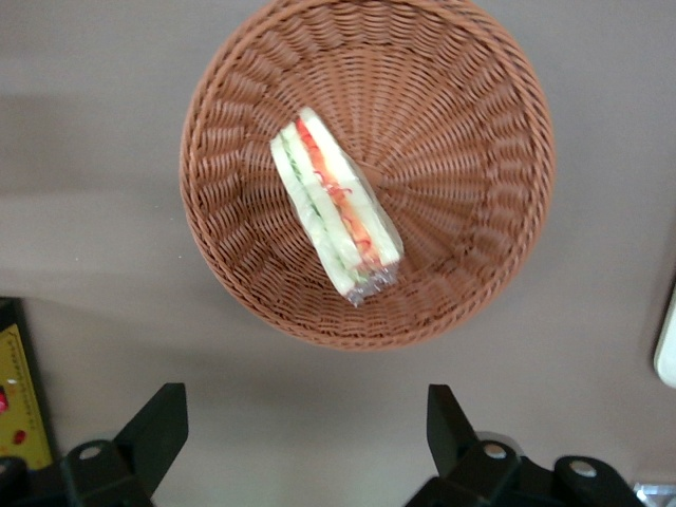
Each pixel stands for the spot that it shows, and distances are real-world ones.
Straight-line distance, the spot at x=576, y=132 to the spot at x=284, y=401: 40 cm.
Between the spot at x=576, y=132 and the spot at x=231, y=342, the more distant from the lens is the spot at x=231, y=342.
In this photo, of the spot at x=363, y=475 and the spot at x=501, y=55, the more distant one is the spot at x=363, y=475.
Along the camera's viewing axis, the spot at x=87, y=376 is 45 cm out.
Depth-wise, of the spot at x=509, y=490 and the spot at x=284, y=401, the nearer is the spot at x=509, y=490.
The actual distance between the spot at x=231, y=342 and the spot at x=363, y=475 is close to 23 cm.
